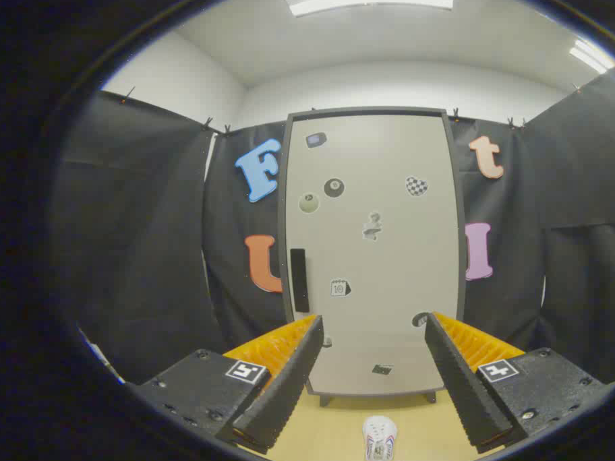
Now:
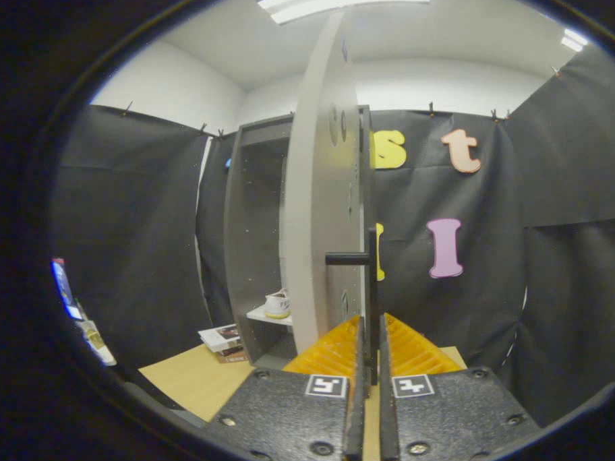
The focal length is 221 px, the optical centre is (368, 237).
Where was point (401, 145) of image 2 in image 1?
hidden
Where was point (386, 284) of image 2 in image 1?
hidden
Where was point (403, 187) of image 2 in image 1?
hidden
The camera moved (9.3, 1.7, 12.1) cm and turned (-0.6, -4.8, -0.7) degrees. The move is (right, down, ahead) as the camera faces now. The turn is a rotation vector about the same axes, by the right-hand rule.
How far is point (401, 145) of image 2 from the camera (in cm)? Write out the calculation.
In image 1: hidden, so can't triangulate
Estimated depth ≈ 104.7 cm
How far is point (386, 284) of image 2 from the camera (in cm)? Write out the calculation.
In image 1: hidden, so can't triangulate
Estimated depth ≈ 104.9 cm
